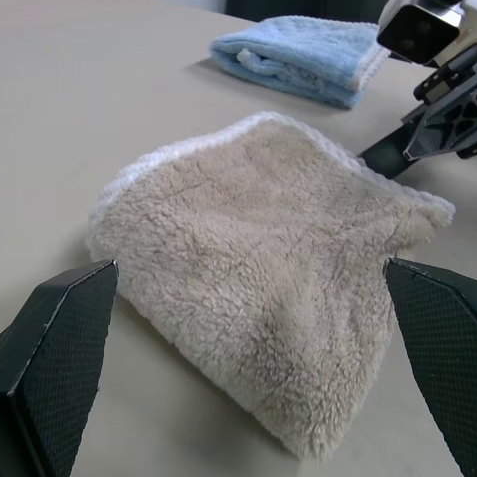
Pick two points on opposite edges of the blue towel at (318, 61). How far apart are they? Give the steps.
Actual size ~ 16.7 cm
Opposite edges: (210, 50), (377, 67)
Size in pixels = sqrt((377 - 210)**2 + (67 - 50)**2) = 168 px
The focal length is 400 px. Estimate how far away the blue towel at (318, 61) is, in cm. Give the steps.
Distance = focal length * actual size / size in pixels = 400 * 16.7 / 168 = 39.8 cm
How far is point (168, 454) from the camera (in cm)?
11.6
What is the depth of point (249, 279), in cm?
13.5
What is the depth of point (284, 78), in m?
0.389
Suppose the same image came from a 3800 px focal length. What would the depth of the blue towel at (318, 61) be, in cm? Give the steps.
Distance = focal length * actual size / size in pixels = 3800 * 16.7 / 168 = 377.7 cm
